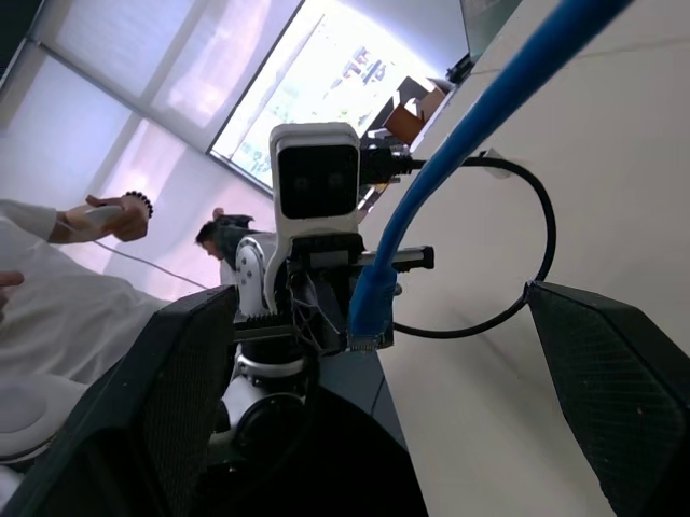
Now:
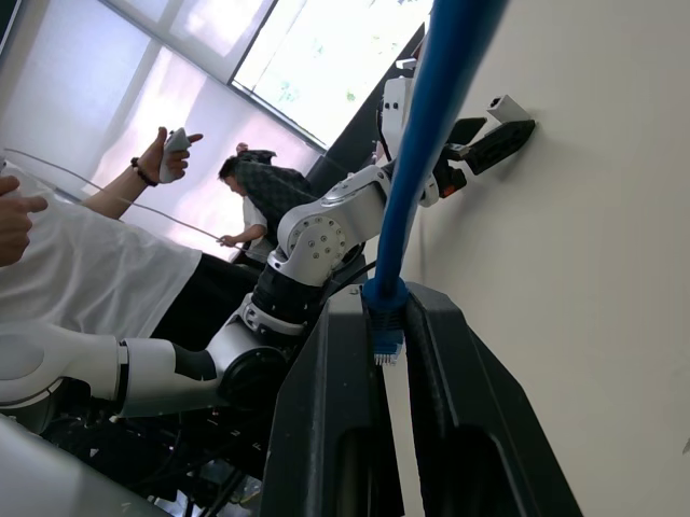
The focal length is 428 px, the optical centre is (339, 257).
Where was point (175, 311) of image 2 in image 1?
hidden
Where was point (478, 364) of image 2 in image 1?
on the gripper
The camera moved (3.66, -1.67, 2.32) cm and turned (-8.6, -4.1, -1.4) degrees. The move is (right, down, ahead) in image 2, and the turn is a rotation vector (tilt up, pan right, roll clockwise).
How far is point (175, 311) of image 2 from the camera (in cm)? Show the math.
In image 1: hidden, so can't triangulate
Estimated depth: about 83.1 cm
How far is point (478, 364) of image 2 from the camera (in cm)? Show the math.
In image 1: it moves with the camera, so can't triangulate
Estimated depth: about 6.7 cm
